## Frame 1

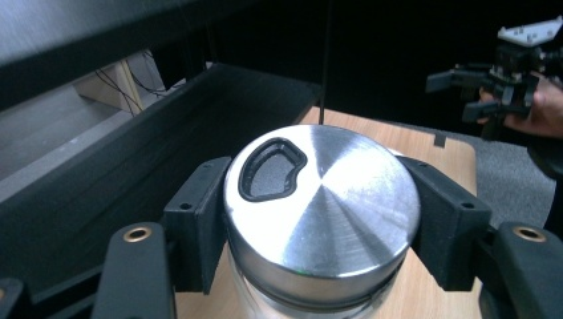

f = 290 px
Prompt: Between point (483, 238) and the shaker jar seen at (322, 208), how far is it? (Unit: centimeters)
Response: Around 4.4 centimetres

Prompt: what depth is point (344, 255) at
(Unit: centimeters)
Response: Around 7.7 centimetres

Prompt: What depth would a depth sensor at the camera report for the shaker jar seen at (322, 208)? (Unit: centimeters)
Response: Around 8.6 centimetres

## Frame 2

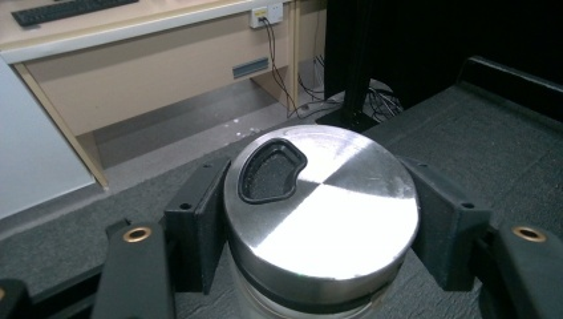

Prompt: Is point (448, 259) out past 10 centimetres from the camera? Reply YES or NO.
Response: NO

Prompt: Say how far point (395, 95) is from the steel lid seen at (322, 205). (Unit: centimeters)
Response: Around 158.7 centimetres

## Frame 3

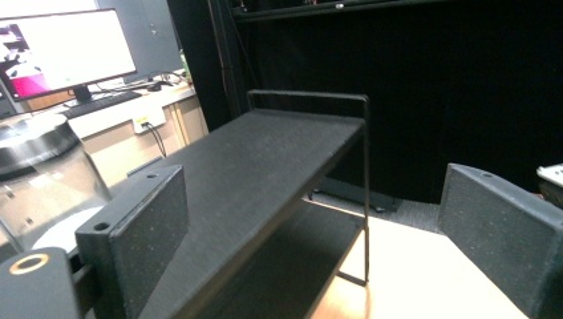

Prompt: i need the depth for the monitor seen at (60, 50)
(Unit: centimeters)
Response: Around 152.0 centimetres

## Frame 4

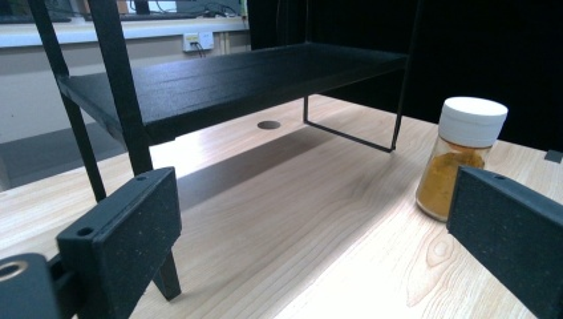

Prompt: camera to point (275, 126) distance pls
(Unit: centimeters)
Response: Around 69.5 centimetres

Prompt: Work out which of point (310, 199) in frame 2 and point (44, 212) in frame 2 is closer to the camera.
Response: Point (310, 199) in frame 2

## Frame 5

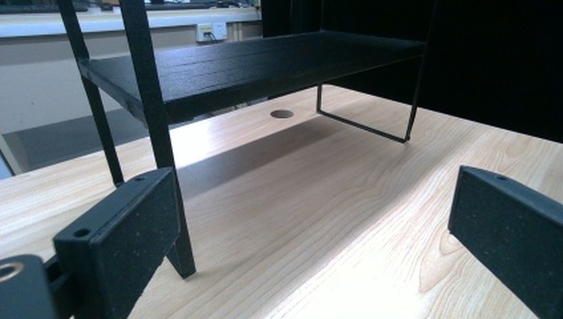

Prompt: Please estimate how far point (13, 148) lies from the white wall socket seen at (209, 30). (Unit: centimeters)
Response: Around 108.1 centimetres

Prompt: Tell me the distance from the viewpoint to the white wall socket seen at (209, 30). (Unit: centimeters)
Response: Around 159.0 centimetres

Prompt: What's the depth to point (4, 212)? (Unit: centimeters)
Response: Around 37.3 centimetres

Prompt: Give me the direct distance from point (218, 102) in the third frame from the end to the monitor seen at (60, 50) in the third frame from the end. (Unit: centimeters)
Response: Around 88.4 centimetres

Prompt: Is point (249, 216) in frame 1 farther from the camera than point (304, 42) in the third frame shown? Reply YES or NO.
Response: NO

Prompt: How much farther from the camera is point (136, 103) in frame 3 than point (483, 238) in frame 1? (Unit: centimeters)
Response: 146.0 centimetres

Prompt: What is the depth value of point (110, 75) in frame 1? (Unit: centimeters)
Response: Around 161.5 centimetres

